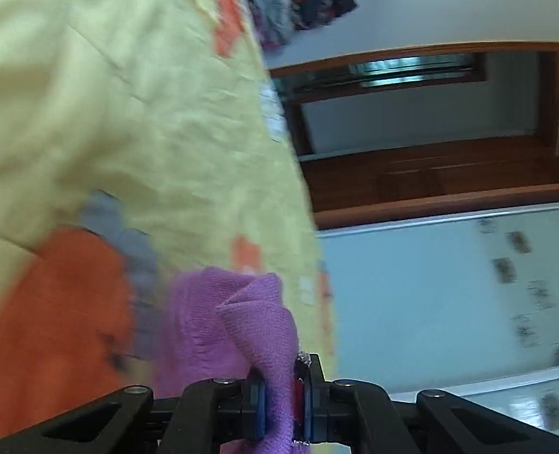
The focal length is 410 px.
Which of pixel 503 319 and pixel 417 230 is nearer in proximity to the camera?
pixel 503 319

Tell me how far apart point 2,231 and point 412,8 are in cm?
241.0

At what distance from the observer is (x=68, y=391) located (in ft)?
0.529

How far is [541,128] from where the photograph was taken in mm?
2550

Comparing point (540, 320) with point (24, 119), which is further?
point (540, 320)

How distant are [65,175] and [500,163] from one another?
277.6 cm

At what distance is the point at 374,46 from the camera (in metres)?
2.202

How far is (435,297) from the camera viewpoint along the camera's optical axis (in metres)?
1.260

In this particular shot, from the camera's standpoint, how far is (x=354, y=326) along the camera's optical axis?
49.78 inches

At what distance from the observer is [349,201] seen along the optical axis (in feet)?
7.688

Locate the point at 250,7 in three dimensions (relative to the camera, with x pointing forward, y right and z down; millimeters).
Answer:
(1765, -146, -1070)

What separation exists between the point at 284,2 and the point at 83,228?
5.991 ft

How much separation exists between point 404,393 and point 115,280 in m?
1.003

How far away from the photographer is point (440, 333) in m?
1.142

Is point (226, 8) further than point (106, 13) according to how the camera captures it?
Yes

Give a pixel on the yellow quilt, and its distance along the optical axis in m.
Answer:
(24,95), 0.155 m

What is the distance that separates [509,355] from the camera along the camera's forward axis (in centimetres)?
100.8

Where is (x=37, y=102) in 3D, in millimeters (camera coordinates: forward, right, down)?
(164, -116, -63)
